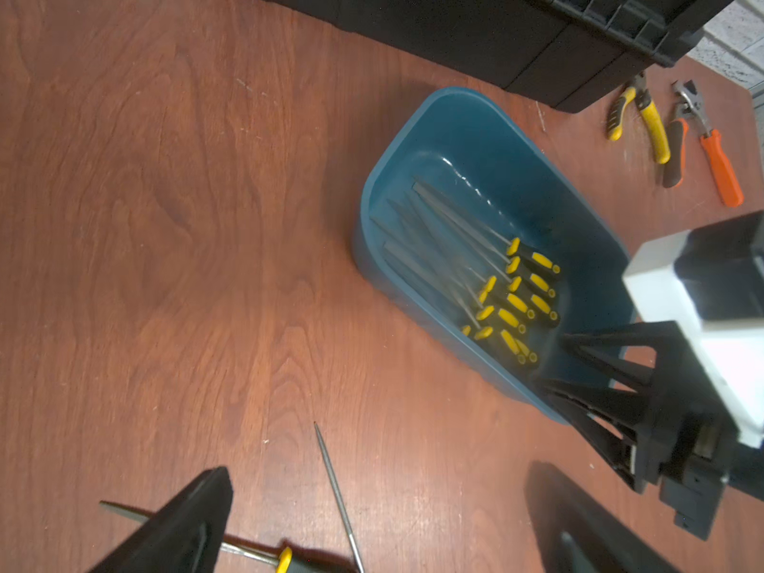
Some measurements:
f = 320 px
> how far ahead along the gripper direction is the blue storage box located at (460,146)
I'd say 25.1 centimetres.
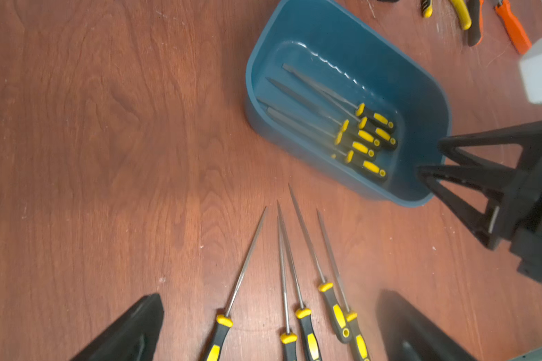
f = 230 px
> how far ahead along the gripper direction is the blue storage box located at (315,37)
I'd say 28.0 centimetres.
